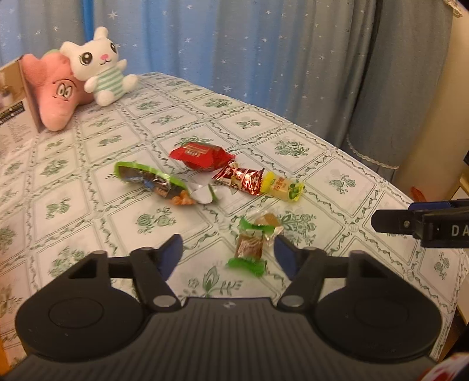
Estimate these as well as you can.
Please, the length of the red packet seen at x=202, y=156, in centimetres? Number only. 7.3
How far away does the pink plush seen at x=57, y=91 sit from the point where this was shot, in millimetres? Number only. 321
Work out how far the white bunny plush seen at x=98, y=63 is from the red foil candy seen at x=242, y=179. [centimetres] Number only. 38.4
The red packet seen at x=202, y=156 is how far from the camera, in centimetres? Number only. 22.0
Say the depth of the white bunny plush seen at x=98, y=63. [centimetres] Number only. 33.5
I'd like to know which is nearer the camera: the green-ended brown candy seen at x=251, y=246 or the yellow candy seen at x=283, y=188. green-ended brown candy
